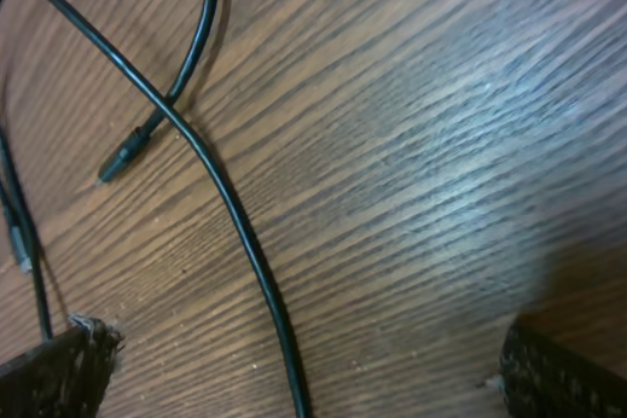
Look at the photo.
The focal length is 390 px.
(1) How far does the black plug located at 121,157 sit from the gripper fingertips? (in millimeters) Roughly is fine. Reply in plain English.
Solution: 127 millimeters.
